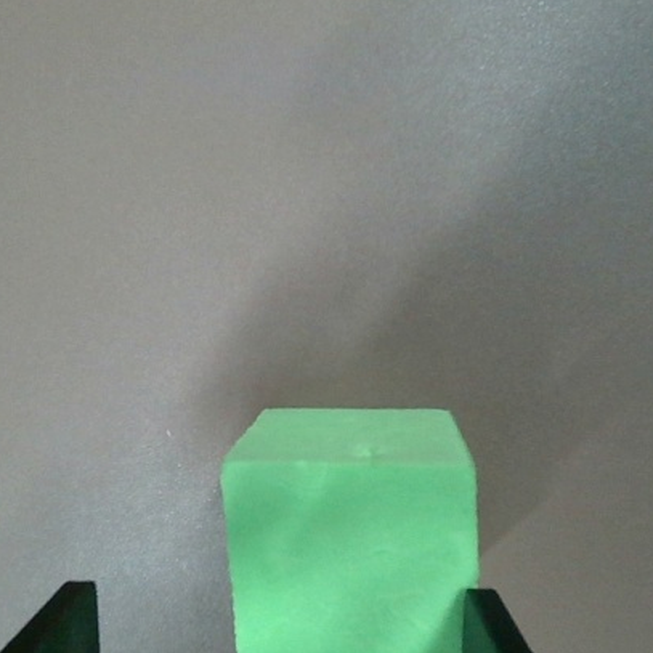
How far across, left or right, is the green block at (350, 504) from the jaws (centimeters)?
right: 1.7

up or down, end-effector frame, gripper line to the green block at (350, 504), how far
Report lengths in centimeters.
up: 3.6

